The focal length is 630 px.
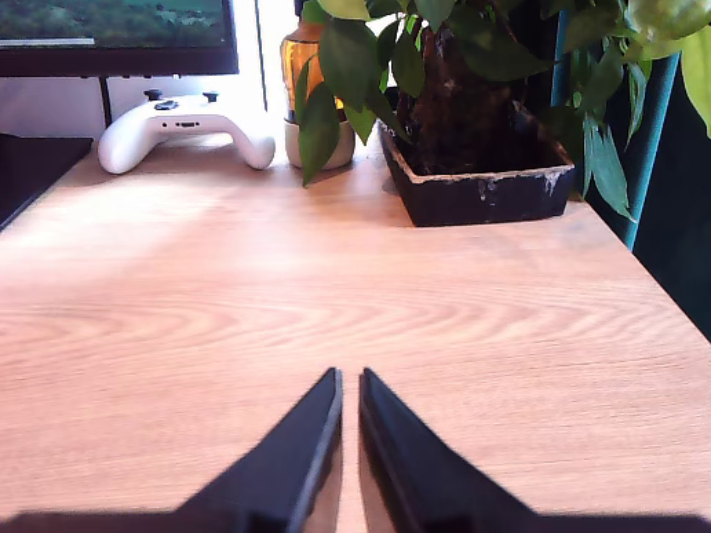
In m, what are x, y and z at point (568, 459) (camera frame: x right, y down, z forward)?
(0.095, 0.086, 0.285)

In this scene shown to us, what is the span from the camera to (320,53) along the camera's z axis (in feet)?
1.456

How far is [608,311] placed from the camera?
37.8 centimetres

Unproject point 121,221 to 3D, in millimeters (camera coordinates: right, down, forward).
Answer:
(-180, -35, 480)

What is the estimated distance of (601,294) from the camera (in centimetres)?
39.3

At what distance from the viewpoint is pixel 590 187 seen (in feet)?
1.650

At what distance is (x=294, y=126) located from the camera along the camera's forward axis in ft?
1.790

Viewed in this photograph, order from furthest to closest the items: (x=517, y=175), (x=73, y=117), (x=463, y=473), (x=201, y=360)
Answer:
1. (x=73, y=117)
2. (x=517, y=175)
3. (x=201, y=360)
4. (x=463, y=473)

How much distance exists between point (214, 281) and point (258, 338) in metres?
0.069

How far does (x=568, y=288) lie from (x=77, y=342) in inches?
11.68

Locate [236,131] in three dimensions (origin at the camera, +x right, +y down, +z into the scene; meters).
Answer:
(-0.106, -0.120, 0.551)

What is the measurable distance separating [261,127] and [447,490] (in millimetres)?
503

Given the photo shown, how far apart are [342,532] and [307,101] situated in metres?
0.356

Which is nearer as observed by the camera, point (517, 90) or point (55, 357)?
point (55, 357)

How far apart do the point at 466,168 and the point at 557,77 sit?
0.108 m

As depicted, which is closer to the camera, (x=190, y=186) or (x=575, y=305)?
(x=575, y=305)

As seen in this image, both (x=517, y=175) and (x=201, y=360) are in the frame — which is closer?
(x=201, y=360)

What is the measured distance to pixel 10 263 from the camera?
428 millimetres

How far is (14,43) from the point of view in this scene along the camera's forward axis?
0.431 m

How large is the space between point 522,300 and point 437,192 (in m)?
0.107

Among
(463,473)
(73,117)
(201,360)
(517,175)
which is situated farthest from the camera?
(73,117)

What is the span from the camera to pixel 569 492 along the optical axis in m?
0.270

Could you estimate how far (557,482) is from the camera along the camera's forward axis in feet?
0.900
